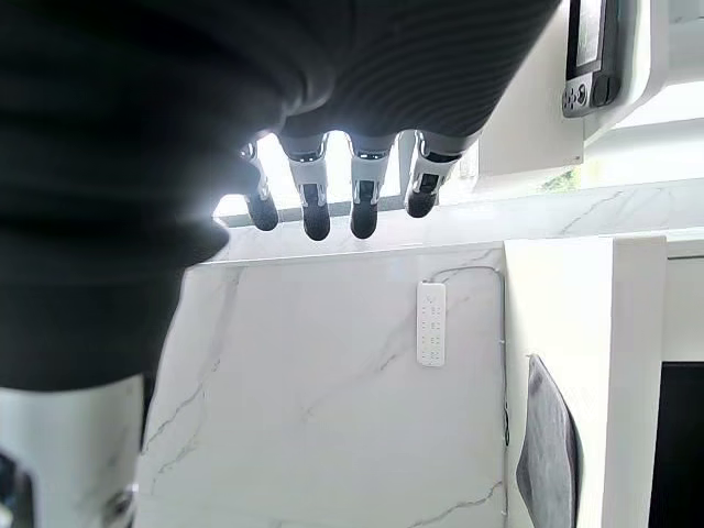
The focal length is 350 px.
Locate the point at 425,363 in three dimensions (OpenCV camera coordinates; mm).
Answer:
(225, 205, 883)

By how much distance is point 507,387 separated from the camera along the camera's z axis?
0.823 metres

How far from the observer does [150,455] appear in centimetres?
120.7

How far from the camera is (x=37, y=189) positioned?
0.043 meters

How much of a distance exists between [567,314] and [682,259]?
0.113m

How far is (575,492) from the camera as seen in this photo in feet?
1.250

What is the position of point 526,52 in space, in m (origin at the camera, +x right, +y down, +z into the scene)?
(0.035, -0.043, 0.064)

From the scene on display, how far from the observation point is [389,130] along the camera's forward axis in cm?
7.4

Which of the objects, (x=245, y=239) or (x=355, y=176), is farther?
(x=245, y=239)

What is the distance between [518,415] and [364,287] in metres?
0.447

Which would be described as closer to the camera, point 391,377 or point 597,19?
point 597,19

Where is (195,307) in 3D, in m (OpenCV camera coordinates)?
(-0.447, 0.076, 1.086)

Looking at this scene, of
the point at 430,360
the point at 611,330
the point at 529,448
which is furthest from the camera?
the point at 430,360

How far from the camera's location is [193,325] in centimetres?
109.4

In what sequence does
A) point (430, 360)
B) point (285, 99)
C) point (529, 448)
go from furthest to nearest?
point (430, 360) → point (529, 448) → point (285, 99)

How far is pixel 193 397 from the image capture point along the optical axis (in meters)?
1.125

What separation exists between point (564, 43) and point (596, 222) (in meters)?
0.440

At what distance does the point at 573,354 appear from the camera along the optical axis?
0.376 metres

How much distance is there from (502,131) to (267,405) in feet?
3.034

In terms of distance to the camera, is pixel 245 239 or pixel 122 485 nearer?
pixel 122 485

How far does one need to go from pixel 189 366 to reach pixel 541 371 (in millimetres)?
997

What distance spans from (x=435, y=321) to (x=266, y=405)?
569 mm

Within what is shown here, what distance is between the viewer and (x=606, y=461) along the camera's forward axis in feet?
1.032
